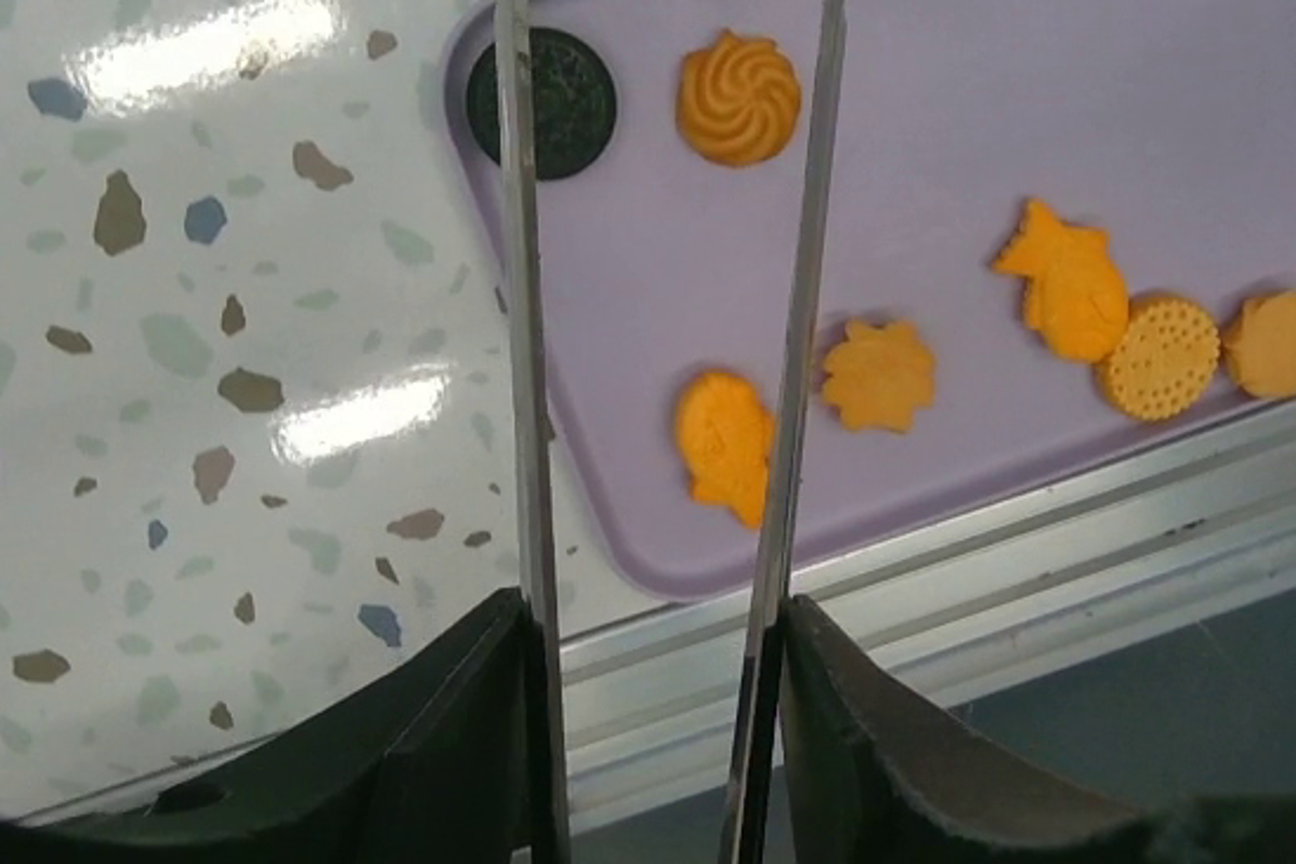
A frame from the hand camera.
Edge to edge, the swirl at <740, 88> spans 3.8 cm.
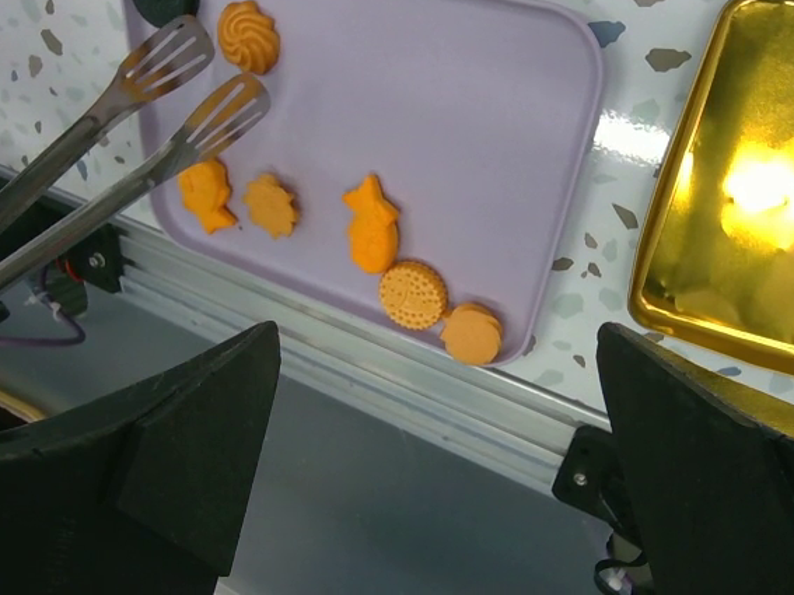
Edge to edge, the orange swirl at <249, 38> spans 4.1 cm.
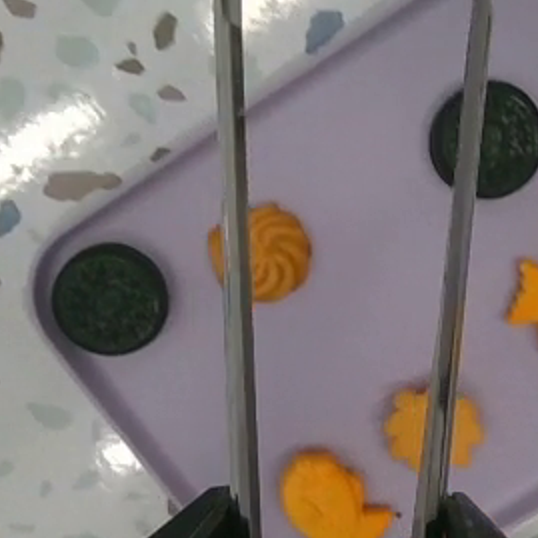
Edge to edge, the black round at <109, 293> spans 4.6 cm.
